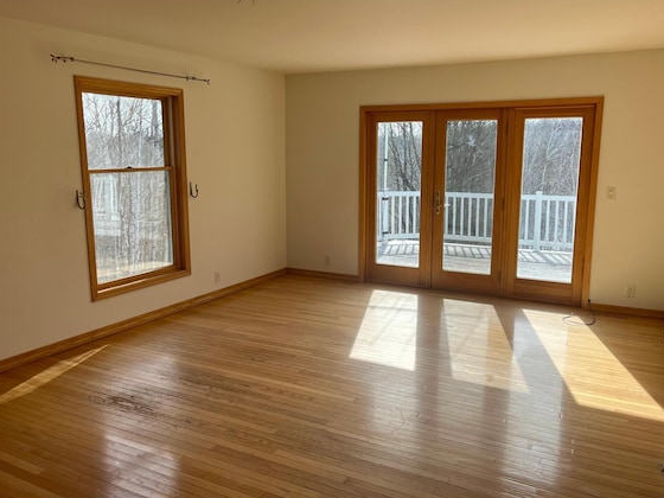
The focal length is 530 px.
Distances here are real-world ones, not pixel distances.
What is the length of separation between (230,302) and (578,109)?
12.7 feet

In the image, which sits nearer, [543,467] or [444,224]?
[543,467]

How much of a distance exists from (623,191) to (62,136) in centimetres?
476

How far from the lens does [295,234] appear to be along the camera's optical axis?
660 centimetres

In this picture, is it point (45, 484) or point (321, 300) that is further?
point (321, 300)

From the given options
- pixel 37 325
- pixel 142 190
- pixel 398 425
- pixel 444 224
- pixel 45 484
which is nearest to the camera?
pixel 45 484

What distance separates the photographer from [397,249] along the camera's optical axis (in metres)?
6.08

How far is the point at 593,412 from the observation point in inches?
121

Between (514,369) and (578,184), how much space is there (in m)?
2.24

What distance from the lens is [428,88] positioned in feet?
18.0

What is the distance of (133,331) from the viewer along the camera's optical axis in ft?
14.9

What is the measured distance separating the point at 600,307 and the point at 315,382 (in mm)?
3111

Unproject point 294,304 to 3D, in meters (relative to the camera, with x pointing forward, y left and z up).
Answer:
(5.36, 0.38, -0.56)

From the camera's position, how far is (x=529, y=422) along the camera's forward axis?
2.95 metres

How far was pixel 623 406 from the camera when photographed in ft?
10.3

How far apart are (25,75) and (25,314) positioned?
1.67 meters

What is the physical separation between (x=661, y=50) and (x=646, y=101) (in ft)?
1.41

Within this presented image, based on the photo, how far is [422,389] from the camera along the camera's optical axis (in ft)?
11.1

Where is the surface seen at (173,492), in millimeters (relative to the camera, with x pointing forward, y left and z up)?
(2384, 704, -1085)

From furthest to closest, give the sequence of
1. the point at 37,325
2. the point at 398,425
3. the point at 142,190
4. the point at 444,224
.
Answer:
the point at 444,224, the point at 142,190, the point at 37,325, the point at 398,425

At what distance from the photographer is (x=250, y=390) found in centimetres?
340

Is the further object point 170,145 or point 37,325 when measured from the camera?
point 170,145

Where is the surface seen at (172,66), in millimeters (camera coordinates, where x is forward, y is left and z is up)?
(4766, 1437, 1643)
